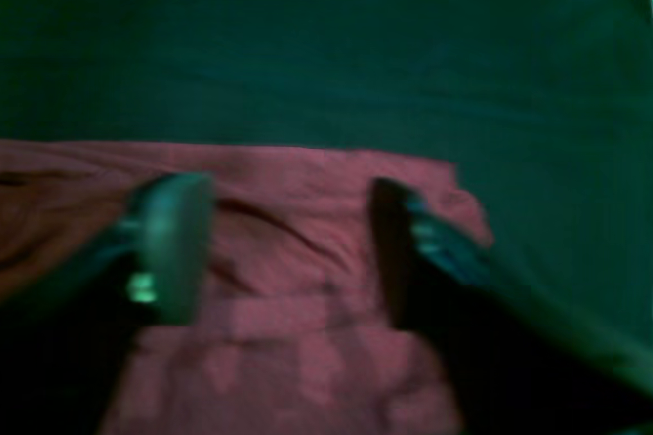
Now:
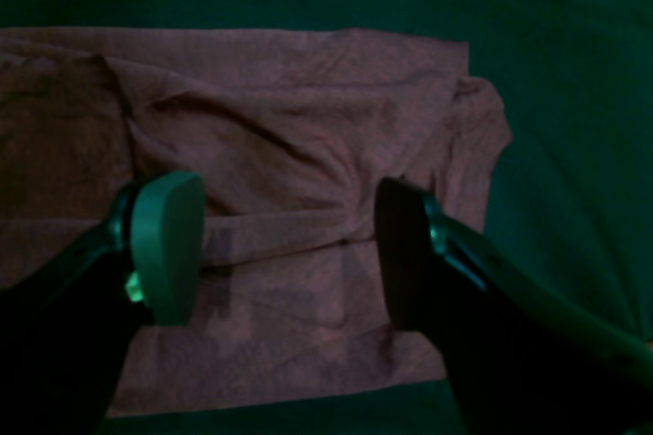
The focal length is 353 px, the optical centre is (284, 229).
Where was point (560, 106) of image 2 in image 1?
[532, 212]
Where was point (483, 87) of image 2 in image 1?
[468, 199]
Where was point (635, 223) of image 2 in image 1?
[602, 311]
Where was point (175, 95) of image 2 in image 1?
[219, 199]
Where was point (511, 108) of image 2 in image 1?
[491, 213]
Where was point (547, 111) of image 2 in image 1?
[522, 216]
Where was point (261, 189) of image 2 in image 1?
[283, 275]
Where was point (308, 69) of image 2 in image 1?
[326, 180]
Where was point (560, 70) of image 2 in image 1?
[532, 182]
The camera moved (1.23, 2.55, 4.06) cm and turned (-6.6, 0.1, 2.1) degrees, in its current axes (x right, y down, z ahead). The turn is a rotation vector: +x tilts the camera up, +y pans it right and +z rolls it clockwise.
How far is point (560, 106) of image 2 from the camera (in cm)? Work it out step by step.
Same point in image 1: (532, 212)
Lens distortion: small
Corrected for the turn = (532, 212) rotated by (6.6, -0.1, -2.1) degrees = (533, 162)
Parallax in y = 162 − 106 = 56 px
Pixels from centre = 162 − 229 = -67 px
Depth = (focal length × move down − pixels from centre × move ahead) / parallax = (353 × 2.55 − (-67) × 4.06) / 56 = (900.15 − (-272.02)) / 56 = 1172.17 / 56 = 20.9 cm
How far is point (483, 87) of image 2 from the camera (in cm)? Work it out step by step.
Same point in image 1: (468, 199)
Lens distortion: small
Corrected for the turn = (468, 199) rotated by (6.6, -0.1, -2.1) degrees = (468, 151)
Parallax in y = 151 − 87 = 64 px
Pixels from centre = 151 − 229 = -78 px
Depth = (focal length × move down − pixels from centre × move ahead) / parallax = (353 × 2.55 − (-78) × 4.06) / 64 = (900.15 − (-316.68)) / 64 = 1216.83 / 64 = 19.0 cm
